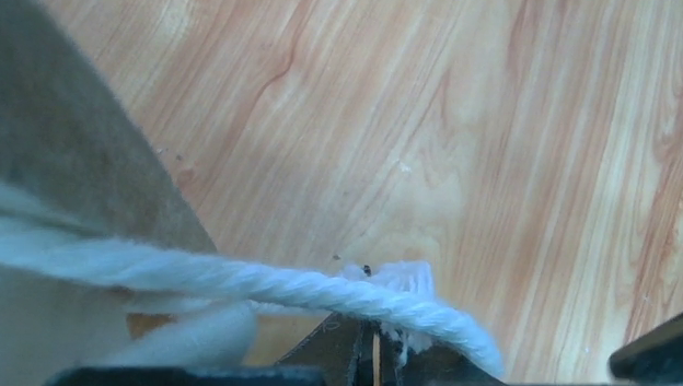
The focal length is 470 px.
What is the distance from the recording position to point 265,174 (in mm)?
183

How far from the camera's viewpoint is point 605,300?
194 millimetres

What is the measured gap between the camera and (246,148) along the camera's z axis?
184 millimetres

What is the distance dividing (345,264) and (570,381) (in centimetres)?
10.6

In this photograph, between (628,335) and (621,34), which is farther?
(621,34)

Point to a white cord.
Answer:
(238, 280)

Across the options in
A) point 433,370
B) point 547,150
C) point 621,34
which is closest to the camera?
point 433,370

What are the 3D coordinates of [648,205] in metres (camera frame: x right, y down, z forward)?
(0.144, 0.005, 0.209)

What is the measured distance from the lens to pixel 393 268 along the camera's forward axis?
166mm

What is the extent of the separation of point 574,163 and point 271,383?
0.207m

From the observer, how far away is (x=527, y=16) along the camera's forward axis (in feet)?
0.726

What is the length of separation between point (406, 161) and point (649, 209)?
0.393ft

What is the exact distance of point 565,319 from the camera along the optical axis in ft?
0.618

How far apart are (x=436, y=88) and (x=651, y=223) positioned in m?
0.119

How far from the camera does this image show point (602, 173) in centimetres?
20.9

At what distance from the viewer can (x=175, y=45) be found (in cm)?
18.9

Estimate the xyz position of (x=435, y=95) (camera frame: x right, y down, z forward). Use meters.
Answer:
(0.040, -0.042, 0.203)

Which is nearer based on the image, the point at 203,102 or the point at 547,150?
the point at 203,102
